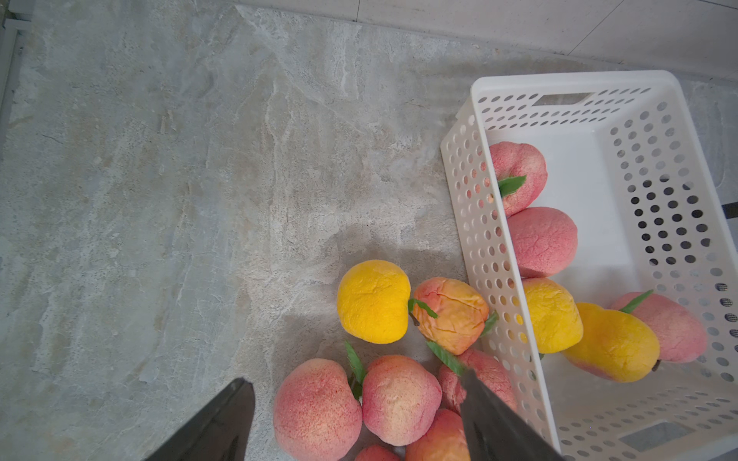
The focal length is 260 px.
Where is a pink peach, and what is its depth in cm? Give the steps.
Pixel: (316, 420)
Endpoints: (273, 409), (361, 409)
Size in pixels = 361 - 273 = 88 px
Physical size ≈ 6.8 cm
Depth = focal length * physical size / size in pixels = 260 * 6.8 / 88 = 20.1 cm
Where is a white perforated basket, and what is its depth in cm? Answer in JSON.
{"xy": [629, 183], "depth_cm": 32.0}
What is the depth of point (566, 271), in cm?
30.5
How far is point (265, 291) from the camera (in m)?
0.256
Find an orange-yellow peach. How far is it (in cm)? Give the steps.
Pixel: (459, 306)
Endpoints: (430, 340), (465, 283)
Size in pixels = sqrt((465 - 430)^2 + (340 - 283)^2) = 67 px
Physical size ≈ 5.9 cm
Depth = focal length * physical size / size in pixels = 260 * 5.9 / 67 = 22.9 cm
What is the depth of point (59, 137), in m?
0.245
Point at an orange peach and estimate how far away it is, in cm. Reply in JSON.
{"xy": [490, 370], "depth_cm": 22.8}
